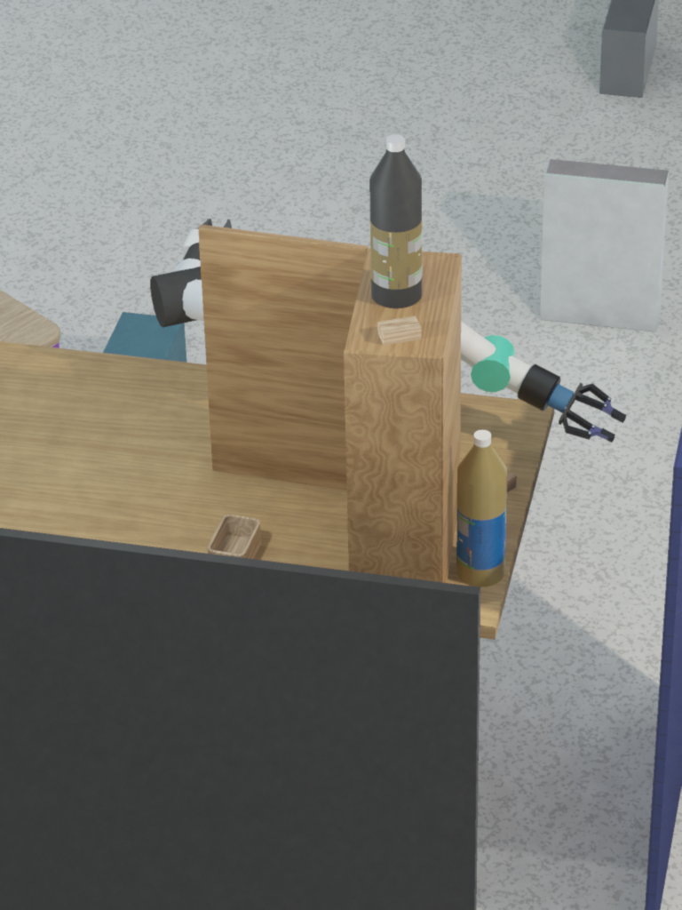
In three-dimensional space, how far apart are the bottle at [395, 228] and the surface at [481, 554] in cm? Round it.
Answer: 66cm
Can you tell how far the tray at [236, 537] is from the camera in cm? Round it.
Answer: 527cm
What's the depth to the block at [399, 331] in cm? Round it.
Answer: 479cm
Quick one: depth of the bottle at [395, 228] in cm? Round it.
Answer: 479cm
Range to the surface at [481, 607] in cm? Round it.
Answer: 511cm
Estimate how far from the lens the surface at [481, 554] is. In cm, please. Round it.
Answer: 510cm
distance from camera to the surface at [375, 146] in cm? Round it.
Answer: 785cm
